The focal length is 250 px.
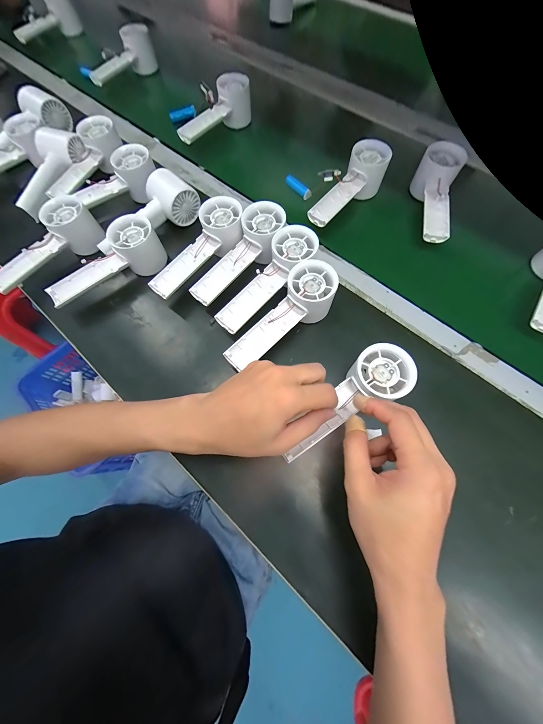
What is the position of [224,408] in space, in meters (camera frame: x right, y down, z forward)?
(-0.038, 0.038, 0.201)

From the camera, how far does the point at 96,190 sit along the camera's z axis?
388 mm

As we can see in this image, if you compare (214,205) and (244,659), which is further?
(244,659)

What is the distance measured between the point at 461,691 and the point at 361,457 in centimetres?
22.5

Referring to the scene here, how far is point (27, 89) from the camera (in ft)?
1.402

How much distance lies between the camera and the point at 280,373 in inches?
7.91

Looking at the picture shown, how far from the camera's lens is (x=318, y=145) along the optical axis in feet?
4.780

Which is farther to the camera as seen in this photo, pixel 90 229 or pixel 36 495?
pixel 36 495

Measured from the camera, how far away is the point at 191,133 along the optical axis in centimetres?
44.2

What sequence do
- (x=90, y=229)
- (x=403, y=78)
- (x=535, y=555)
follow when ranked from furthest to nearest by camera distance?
(x=403, y=78) > (x=90, y=229) > (x=535, y=555)

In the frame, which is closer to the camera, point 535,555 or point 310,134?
point 535,555

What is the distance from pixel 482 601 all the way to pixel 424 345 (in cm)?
26.2

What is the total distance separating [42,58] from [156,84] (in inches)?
9.56

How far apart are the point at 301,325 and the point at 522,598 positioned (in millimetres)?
348

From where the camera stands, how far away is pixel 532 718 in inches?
7.98

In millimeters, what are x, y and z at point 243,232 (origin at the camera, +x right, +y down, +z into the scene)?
(-37, -172, 335)

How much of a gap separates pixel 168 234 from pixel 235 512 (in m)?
0.402

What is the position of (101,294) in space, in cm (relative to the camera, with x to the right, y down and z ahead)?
(-24.9, -9.9, 36.9)

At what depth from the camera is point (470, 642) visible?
0.744ft

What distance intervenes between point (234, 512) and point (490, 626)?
0.257m

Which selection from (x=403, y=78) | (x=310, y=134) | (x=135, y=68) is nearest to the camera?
(x=135, y=68)

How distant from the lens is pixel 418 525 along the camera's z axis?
163 mm

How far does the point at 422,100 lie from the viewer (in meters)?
0.976
